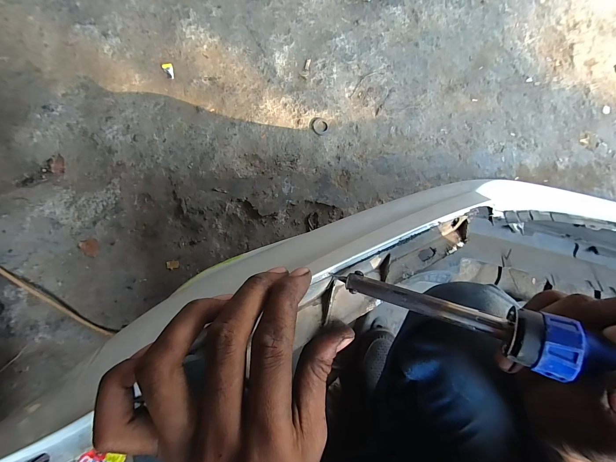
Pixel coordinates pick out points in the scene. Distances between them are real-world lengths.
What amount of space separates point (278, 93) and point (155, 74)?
32.5 cm

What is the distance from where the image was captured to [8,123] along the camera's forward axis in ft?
2.147

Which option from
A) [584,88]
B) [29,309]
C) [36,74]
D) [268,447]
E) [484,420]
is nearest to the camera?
[268,447]

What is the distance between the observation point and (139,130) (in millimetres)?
670

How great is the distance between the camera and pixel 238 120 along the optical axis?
0.694 m

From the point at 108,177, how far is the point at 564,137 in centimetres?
118.1

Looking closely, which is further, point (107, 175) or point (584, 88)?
point (584, 88)

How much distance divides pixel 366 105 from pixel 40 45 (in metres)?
0.849

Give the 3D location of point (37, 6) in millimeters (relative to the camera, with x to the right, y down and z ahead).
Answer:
(-700, -581, 701)

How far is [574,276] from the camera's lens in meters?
0.668

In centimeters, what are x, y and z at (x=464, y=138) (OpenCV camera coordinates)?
(41.0, -24.3, 71.2)

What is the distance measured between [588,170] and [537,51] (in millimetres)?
378

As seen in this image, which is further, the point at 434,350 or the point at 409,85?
the point at 409,85

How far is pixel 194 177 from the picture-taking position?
652 mm

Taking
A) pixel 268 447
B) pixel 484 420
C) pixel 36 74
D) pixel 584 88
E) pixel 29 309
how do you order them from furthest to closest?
pixel 584 88
pixel 36 74
pixel 29 309
pixel 484 420
pixel 268 447

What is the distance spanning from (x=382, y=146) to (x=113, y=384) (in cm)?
70.0

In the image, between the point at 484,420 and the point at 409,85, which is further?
the point at 409,85

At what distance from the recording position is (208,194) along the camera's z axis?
2.110 feet

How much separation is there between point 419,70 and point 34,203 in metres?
1.016

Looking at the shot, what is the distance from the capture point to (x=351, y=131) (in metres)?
0.704

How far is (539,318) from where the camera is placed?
126 mm

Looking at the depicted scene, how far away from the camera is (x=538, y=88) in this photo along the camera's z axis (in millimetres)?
761

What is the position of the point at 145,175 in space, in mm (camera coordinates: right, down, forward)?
(-388, -133, 650)
